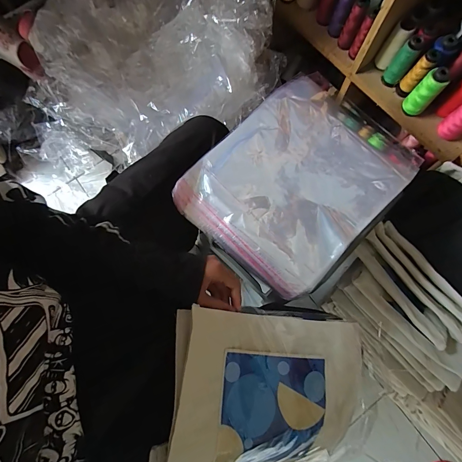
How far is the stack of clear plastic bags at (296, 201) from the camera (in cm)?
51.0
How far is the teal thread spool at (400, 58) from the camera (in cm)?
67.1
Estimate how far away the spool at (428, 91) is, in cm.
64.2
